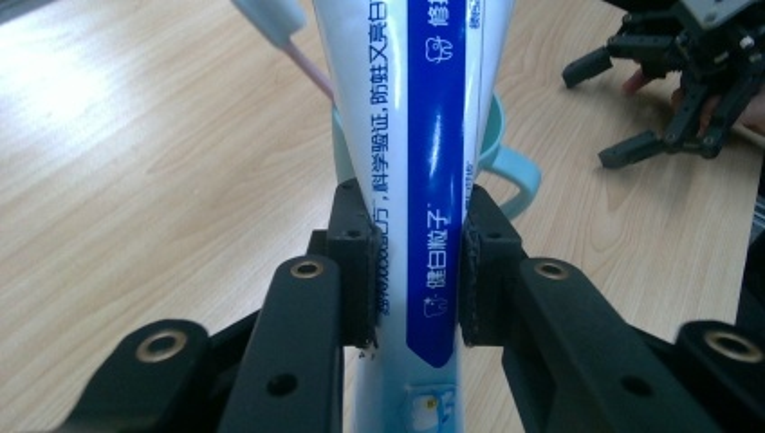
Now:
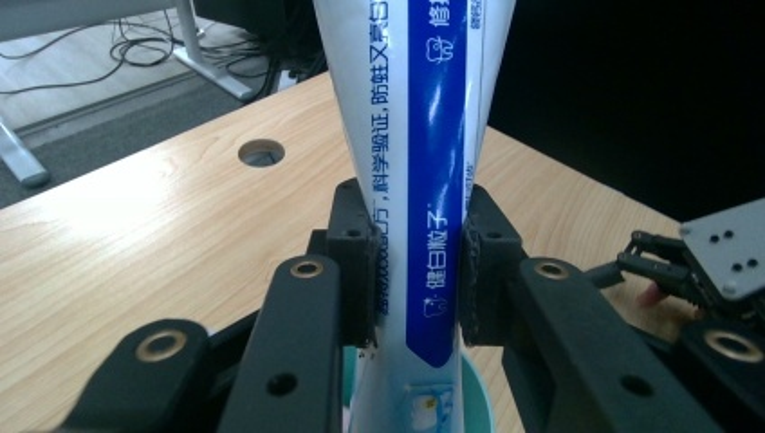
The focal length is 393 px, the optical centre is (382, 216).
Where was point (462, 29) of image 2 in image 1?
moved
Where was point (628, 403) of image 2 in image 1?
on the gripper
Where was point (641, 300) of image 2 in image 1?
[626, 87]
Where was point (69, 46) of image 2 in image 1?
out of view
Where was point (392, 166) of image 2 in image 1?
moved
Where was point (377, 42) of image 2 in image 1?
moved
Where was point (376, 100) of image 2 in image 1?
moved
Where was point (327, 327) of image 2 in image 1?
on the gripper
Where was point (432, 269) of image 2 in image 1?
moved
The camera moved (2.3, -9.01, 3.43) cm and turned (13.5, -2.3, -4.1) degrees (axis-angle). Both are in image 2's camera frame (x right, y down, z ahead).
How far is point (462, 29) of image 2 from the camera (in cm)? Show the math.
Match in image 1: it moved, so can't triangulate
Depth ≈ 7.8 cm
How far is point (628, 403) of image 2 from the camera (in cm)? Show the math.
Match in image 1: it moves with the camera, so can't triangulate
Depth ≈ 4.8 cm
